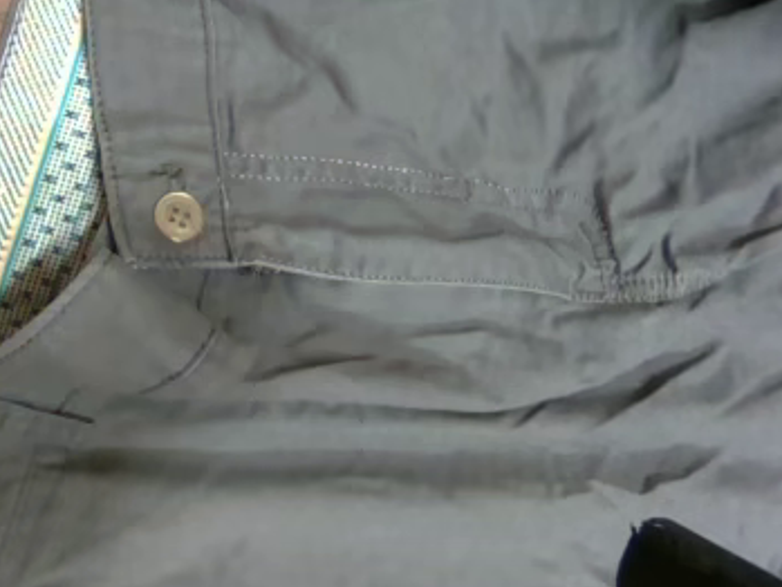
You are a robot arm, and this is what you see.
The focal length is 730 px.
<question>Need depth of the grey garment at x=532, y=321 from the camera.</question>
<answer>10.9 inches.</answer>
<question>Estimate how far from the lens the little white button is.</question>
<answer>9.0 inches.</answer>
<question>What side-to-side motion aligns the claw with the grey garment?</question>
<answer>Right 3.7 inches.</answer>
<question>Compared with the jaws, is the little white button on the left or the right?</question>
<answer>Left.</answer>
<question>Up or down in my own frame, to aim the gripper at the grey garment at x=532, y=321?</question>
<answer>Down.</answer>
